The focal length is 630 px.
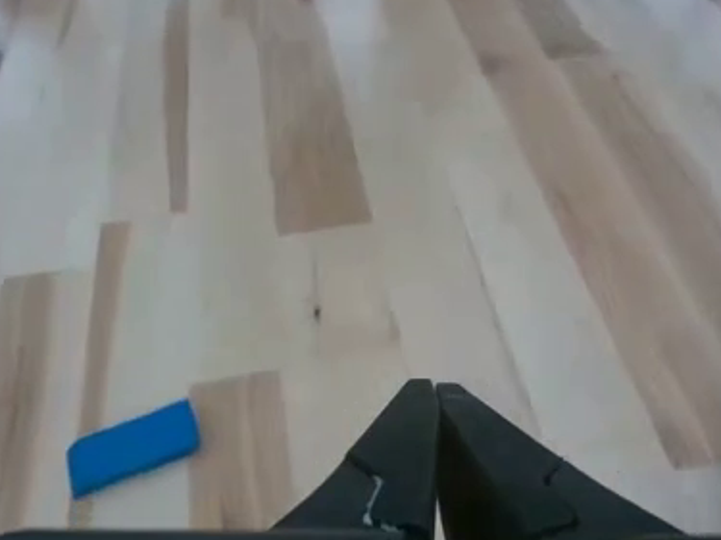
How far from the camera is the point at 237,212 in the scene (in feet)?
1.042

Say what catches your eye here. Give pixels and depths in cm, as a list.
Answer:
- blue block [133,446]: 23.3 cm

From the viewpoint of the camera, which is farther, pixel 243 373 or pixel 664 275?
pixel 664 275

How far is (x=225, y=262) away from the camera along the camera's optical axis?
11.70 inches

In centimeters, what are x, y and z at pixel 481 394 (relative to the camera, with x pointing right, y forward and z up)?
(4.9, 24.6, -5.0)

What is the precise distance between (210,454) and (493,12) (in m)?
0.345

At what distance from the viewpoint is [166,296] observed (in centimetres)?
28.5

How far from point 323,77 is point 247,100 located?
5.0 centimetres

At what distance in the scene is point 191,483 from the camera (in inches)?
9.02

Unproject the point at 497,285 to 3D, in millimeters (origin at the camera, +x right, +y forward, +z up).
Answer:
(62, 280, -7)

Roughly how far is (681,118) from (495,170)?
0.383 ft

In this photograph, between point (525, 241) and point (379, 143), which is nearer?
point (525, 241)

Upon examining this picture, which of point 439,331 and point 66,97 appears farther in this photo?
point 66,97

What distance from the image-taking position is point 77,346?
27.1 centimetres

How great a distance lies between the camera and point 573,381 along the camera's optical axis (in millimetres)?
248

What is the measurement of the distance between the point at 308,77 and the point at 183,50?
91 millimetres

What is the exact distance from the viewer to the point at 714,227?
11.67 inches

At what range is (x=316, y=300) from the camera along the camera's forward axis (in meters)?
0.280
